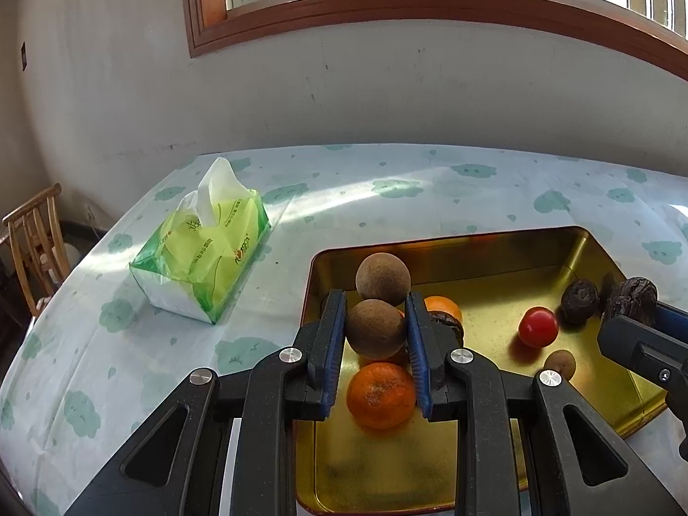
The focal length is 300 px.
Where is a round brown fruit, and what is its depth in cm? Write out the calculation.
Position in the image: (382, 274)
Endpoints: (357, 272), (411, 283)
Apparent size = sqrt((411 - 357)**2 + (283 - 272)**2) = 55 px
Physical size ~ 2.3 cm
Distance from the camera = focal length * physical size / apparent size = 300 * 2.3 / 55 = 12.5 cm
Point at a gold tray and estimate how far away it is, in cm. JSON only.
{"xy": [350, 470], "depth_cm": 12.9}
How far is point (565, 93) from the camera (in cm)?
46.9
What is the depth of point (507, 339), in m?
0.196
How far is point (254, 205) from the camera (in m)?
0.283
